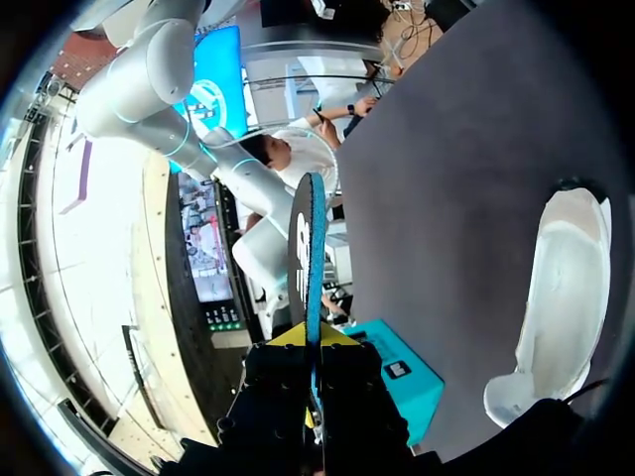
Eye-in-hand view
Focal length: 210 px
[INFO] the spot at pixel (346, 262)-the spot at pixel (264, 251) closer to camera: the spot at pixel (264, 251)
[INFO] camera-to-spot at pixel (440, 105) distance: 243 mm
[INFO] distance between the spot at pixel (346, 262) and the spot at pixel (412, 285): 2119 mm
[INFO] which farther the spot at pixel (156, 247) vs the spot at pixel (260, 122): the spot at pixel (156, 247)
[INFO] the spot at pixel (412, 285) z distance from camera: 452 mm
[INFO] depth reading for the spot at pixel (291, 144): 1110 mm
